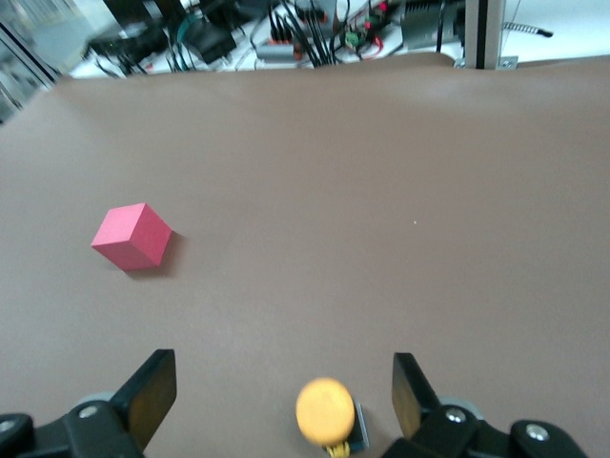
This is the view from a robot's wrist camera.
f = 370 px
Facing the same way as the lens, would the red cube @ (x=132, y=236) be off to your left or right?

left

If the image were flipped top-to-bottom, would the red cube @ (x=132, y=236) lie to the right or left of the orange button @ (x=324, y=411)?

left

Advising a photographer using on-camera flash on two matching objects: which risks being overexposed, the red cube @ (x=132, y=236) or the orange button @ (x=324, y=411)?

the orange button

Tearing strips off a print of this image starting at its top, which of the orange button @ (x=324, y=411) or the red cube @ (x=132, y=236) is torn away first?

the red cube

